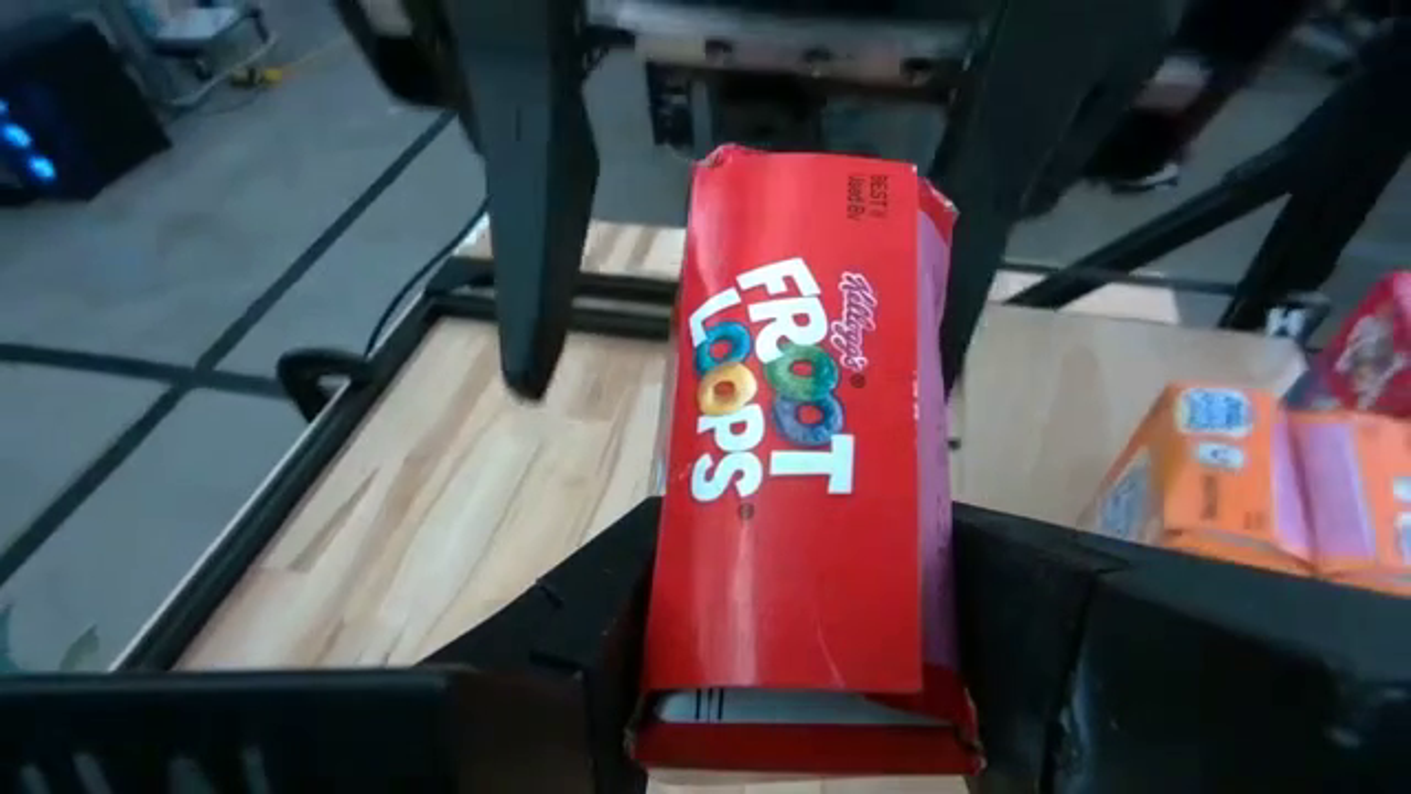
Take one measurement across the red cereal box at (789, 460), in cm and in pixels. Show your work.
Actual size ~ 3.2 cm
Opposite edges: (666, 456), (946, 467)
Apparent size = sqrt((946 - 666)**2 + (467 - 456)**2) = 280 px
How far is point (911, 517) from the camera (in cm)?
7.7
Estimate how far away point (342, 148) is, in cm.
297.6
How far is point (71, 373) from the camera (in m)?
2.04
